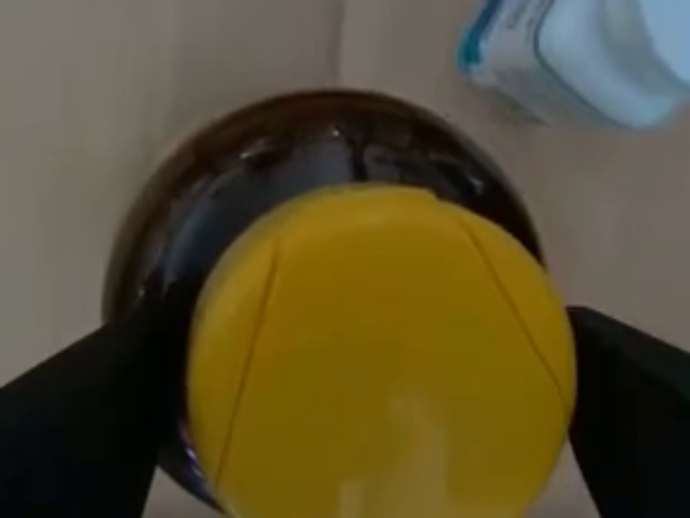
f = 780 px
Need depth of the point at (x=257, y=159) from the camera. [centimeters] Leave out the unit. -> 11.6
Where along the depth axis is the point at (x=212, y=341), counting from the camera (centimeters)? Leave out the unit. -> 8.9
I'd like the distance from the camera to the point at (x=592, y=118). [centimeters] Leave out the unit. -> 18.2
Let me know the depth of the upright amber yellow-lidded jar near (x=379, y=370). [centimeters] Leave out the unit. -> 9.0
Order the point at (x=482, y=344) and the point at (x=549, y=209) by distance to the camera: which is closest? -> point at (x=482, y=344)
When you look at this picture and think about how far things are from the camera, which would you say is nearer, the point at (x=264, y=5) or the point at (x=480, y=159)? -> point at (x=480, y=159)
